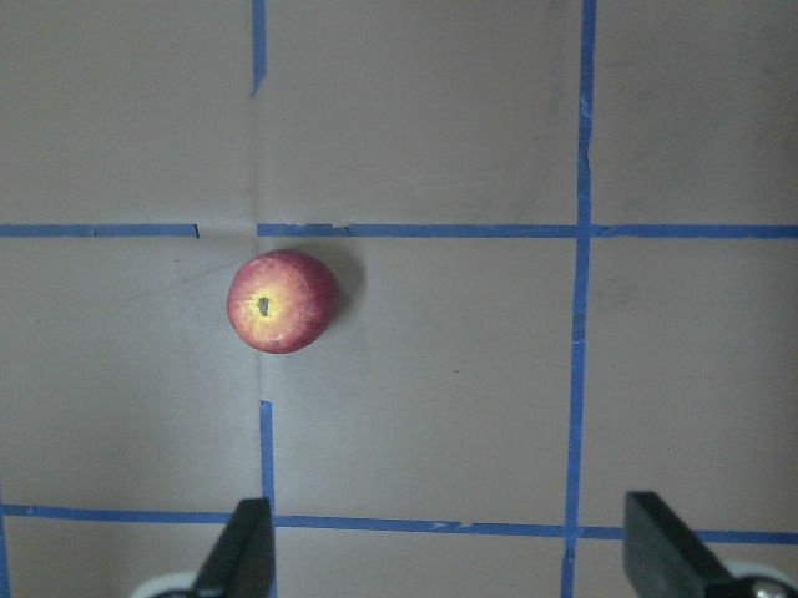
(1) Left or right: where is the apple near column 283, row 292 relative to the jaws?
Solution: Left
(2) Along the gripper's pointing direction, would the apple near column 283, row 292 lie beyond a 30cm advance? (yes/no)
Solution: No
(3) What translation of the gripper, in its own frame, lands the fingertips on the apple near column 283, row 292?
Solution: Left: 9.3cm, then up: 4.0cm, then forward: 23.1cm
